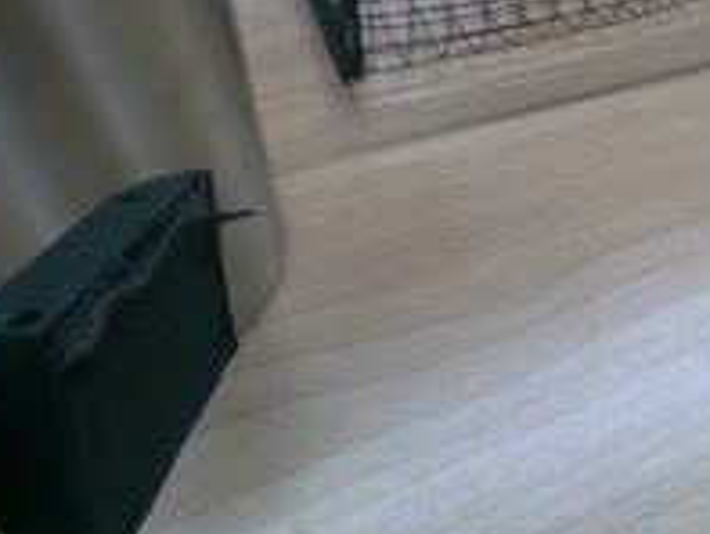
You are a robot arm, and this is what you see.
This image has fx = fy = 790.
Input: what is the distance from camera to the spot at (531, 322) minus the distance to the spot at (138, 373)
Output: 138 millimetres.
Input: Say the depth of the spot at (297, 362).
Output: 219 millimetres.
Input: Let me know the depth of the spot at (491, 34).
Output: 283 millimetres.
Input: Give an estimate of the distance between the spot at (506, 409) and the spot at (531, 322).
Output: 27 millimetres.
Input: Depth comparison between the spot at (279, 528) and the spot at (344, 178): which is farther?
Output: The spot at (344, 178).
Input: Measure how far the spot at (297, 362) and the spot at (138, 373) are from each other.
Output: 139 millimetres.
